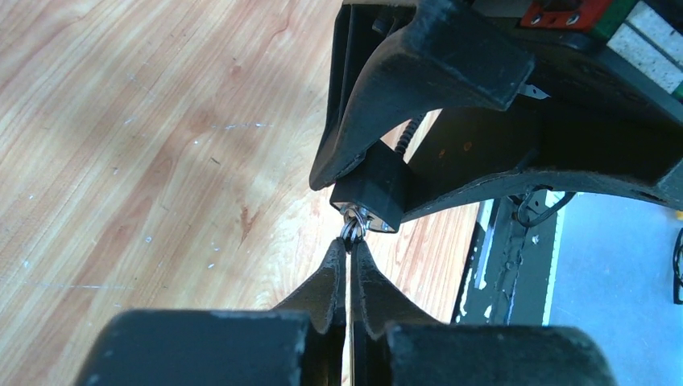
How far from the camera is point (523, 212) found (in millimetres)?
382

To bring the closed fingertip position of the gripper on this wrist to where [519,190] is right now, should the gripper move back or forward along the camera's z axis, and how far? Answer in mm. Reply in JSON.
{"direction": "back", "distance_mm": 28}

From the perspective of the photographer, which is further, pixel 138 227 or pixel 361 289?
pixel 138 227

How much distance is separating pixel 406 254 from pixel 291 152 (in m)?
0.132

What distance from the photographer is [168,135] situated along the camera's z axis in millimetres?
225

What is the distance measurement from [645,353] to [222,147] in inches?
23.43

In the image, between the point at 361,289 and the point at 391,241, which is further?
the point at 391,241

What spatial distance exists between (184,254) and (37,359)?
0.084 meters

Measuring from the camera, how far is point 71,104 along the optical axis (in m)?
0.202

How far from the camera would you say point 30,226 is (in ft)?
0.605

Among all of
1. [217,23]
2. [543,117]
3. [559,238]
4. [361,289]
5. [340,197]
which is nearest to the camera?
[361,289]

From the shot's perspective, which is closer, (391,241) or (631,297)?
(391,241)

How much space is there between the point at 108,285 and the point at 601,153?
0.237 meters

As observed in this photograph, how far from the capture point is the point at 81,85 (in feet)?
0.676

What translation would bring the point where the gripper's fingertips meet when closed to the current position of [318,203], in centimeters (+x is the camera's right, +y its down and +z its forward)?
(-2.1, -1.2, 12.0)

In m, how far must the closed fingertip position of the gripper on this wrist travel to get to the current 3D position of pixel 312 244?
0.117

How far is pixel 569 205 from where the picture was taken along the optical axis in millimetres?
440

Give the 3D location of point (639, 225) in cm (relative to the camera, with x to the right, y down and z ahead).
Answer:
(44.5, 4.5, 52.5)

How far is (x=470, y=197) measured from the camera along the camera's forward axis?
134 millimetres

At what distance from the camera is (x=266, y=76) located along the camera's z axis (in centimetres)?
26.6

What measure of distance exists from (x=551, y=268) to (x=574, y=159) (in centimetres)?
36.0

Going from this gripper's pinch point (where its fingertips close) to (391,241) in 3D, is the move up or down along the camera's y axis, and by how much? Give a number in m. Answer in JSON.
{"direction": "down", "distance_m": 0.021}

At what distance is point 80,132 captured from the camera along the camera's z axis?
7.95 inches

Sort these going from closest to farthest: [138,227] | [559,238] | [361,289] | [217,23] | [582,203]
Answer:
[361,289], [138,227], [217,23], [559,238], [582,203]

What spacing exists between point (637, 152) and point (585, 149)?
13 mm

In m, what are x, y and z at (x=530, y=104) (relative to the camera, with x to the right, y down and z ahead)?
(0.062, -0.031, 0.118)

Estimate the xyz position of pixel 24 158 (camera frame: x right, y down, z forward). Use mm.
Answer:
(-176, -20, 188)
